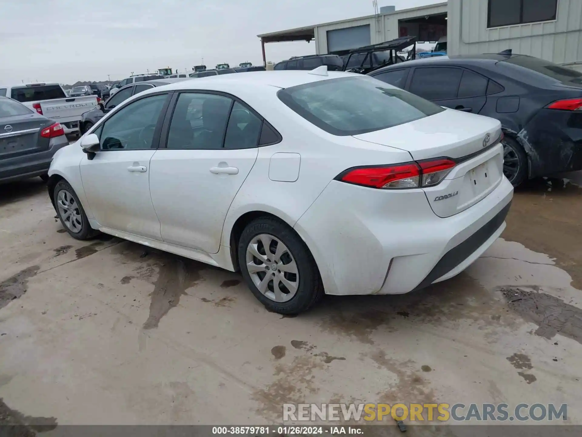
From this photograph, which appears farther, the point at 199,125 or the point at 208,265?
the point at 208,265

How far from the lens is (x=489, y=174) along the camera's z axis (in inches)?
130

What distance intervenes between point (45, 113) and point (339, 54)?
42.4ft

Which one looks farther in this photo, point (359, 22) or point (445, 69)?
point (359, 22)

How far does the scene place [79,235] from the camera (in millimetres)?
5207

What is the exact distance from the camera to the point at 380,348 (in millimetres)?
3012

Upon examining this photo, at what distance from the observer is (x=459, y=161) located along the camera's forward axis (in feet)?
9.59

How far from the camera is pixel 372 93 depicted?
3.71m

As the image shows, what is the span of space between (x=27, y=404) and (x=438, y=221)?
256 cm

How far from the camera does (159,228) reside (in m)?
4.03

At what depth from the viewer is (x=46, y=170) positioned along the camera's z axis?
7371 mm

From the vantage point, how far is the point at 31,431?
258 cm

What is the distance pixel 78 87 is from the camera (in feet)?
104

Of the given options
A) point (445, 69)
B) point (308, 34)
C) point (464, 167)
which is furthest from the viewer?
point (308, 34)

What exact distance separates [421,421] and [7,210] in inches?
251

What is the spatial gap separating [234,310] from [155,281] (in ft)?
3.11

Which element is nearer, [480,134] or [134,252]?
[480,134]

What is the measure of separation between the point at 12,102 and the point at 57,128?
0.97 metres

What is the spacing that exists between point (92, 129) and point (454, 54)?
974cm

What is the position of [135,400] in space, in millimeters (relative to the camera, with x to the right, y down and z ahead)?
(-867, 1011, 2719)

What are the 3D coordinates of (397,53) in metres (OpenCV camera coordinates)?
(4.64, -7.16, 21.22)

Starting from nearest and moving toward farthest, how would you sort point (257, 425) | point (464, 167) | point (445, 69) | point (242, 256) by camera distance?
1. point (257, 425)
2. point (464, 167)
3. point (242, 256)
4. point (445, 69)

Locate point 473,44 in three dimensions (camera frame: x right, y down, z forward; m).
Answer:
(4.29, -4.07, 11.45)
